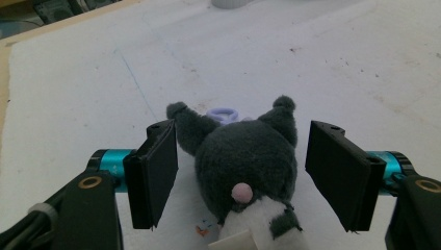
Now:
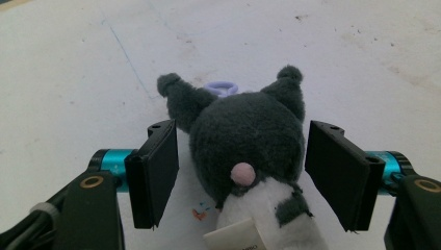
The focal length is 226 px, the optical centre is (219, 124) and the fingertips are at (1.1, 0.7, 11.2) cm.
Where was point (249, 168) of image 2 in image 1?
[247, 187]
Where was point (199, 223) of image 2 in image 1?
[201, 239]
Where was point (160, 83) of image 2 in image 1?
[169, 111]
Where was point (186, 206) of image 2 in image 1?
[190, 223]
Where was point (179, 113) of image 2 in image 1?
[186, 138]
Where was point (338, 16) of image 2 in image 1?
[328, 49]
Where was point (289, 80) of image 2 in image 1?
[283, 109]
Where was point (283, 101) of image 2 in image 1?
[278, 128]
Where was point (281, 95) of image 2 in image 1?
[276, 122]
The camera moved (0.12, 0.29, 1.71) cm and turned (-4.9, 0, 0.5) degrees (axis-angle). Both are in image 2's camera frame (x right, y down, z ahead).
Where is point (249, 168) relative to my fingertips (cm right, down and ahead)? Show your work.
Match in image 1: (247, 187)
Lens distortion: small
With the camera's turn undone = (247, 187) rotated by (4.9, 0, -0.5) degrees = (247, 166)
Parallax in x = 247 - 249 = -2 px, too small to triangulate
Depth by eye: about 9.5 cm
Right of the camera = (x - centre x) * depth / focal length = (249 - 219) * 9.5 / 226 = 1.3 cm
Down from the camera = (y - centre y) * depth / focal length = (168 - 124) * 9.5 / 226 = 1.8 cm
Offset = (right, down, depth) - fingertips = (1.3, 1.8, 9.5) - (1.1, 0.7, 11.2) = (0.2, 1.1, -1.7) cm
Is that point where the fingertips would close? yes
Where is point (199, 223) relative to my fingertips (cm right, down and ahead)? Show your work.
Match in image 1: (201, 239)
Lens distortion: small
With the camera's turn undone = (201, 239) rotated by (4.9, 0, -0.5) degrees = (203, 216)
Parallax in y = 216 - 223 = -7 px, too small to triangulate
Depth by eye: about 13.2 cm
Right of the camera = (x - centre x) * depth / focal length = (199 - 219) * 13.2 / 226 = -1.2 cm
Down from the camera = (y - centre y) * depth / focal length = (223 - 124) * 13.2 / 226 = 5.8 cm
Offset = (right, down, depth) - fingertips = (-1.2, 5.8, 13.2) - (1.1, 0.7, 11.2) = (-2.3, 5.1, 2.0) cm
Is that point where the fingertips would close? no
